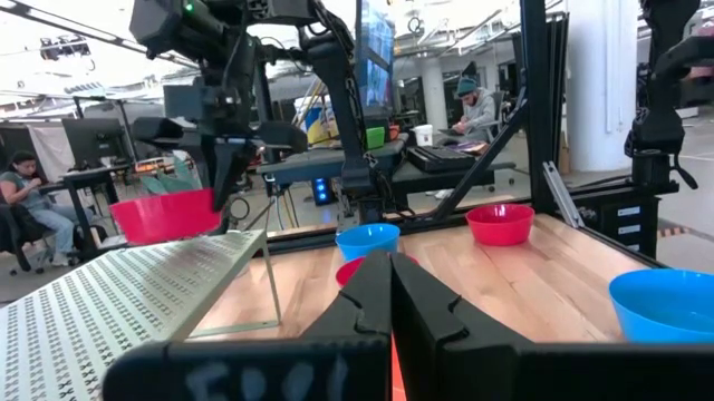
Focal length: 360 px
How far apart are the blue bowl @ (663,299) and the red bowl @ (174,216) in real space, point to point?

approx. 56.4 cm

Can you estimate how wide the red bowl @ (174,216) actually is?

approx. 4.7 cm

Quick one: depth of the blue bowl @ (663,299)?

approx. 42.2 cm

